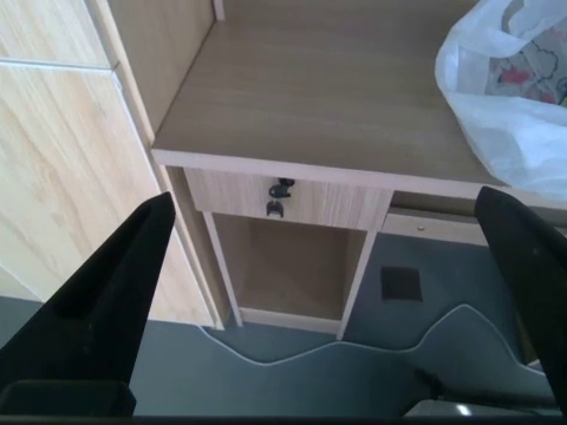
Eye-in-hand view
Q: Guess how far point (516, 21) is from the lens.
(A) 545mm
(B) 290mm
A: (A) 545mm
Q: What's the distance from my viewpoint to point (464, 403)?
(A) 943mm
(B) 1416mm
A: (A) 943mm
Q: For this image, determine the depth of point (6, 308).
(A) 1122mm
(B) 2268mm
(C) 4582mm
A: (A) 1122mm
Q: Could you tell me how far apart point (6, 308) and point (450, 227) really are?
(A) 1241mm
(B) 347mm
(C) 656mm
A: (A) 1241mm
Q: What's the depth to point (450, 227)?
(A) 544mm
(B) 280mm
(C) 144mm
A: (A) 544mm
